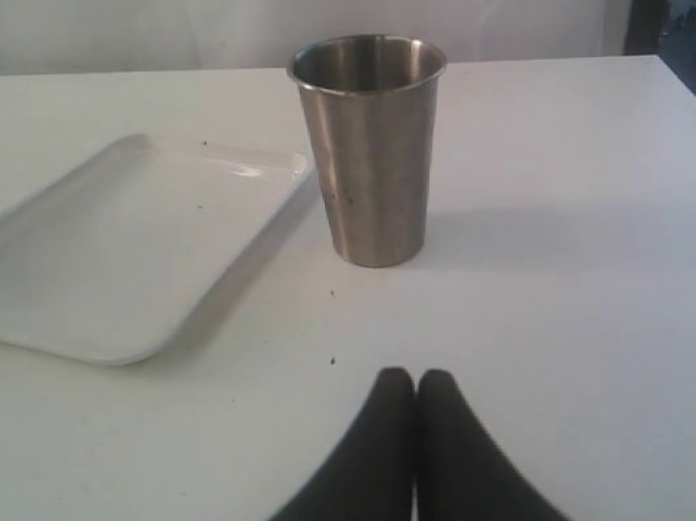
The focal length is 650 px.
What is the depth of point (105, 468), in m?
0.296
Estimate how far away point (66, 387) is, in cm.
33.7
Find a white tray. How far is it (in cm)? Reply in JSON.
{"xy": [117, 243], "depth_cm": 44.4}
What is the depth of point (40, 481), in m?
0.291
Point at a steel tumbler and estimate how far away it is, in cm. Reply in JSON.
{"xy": [369, 150], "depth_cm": 35.0}
